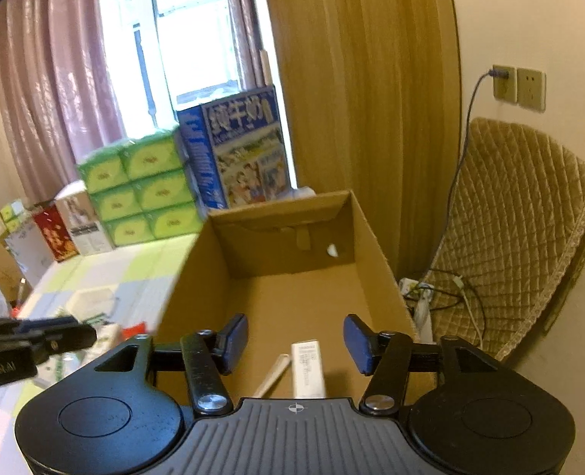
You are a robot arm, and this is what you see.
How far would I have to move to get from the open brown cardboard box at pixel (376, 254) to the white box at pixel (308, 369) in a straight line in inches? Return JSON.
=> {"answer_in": 5.2}
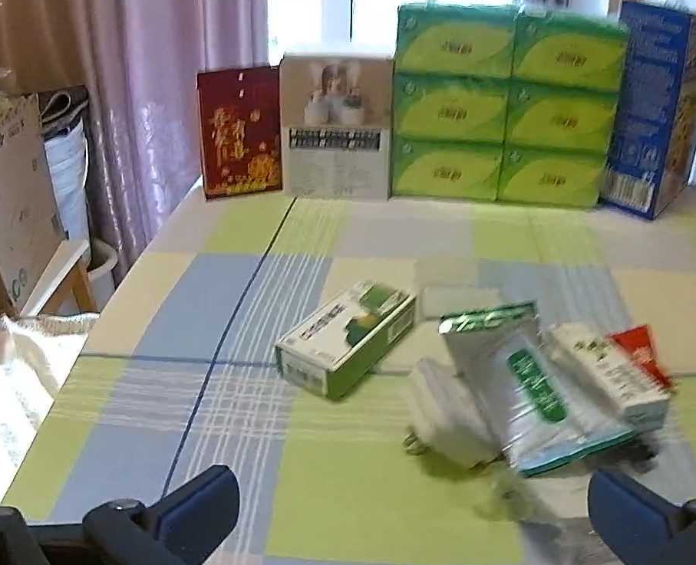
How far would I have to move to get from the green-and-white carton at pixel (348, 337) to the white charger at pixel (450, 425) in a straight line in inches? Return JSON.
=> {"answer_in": 5.0}
